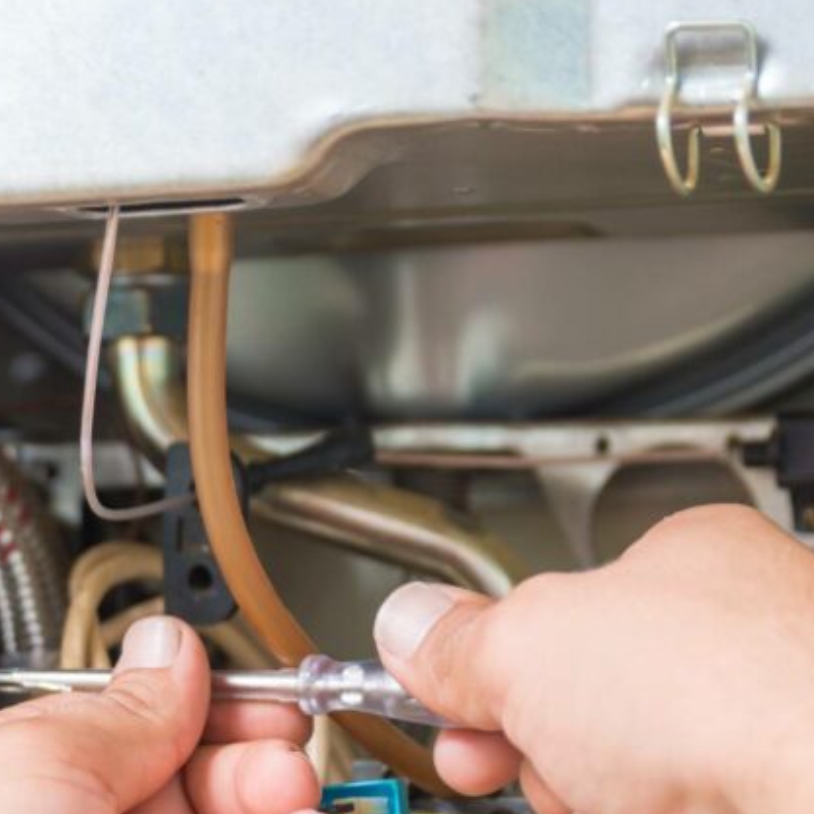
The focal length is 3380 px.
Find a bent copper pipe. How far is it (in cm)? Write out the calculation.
Location: (321, 498)
Edges: (116, 377), (512, 586)
Size in the image = sqrt((512 - 116)^2 + (586 - 377)^2) = 448 px
Physical size ≈ 13.0 cm
Depth = focal length * physical size / size in the image = 3380 * 13.0 / 448 = 98.1 cm
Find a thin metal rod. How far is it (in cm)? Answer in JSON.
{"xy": [98, 684], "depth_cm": 86.8}
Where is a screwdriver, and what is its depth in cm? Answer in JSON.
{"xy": [256, 686], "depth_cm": 84.3}
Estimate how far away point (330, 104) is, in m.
0.757
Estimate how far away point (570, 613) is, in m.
0.748
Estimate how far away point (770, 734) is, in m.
0.690
